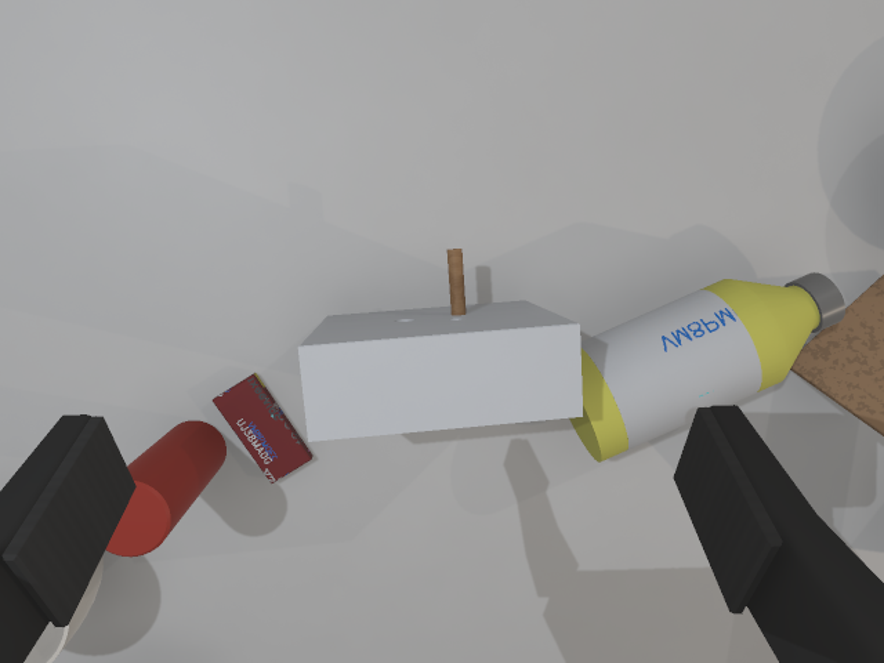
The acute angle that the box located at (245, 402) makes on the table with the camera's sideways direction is 59°.
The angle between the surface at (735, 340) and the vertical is 72°.
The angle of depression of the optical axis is 80°.
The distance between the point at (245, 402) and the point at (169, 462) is 2.3 in.
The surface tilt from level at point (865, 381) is 47°.
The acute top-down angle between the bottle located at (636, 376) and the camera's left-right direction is 23°.
